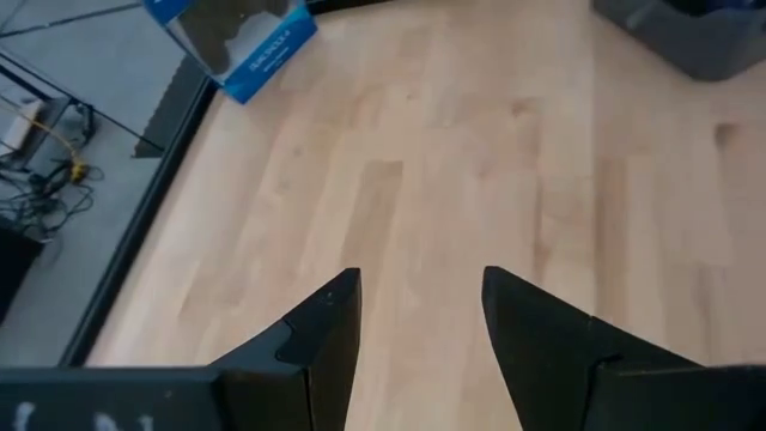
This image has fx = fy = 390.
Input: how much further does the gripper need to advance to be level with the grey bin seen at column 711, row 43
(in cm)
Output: The grey bin seen at column 711, row 43 is 25.7 cm ahead.
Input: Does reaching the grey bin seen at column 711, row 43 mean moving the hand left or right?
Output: Right, no doubt.
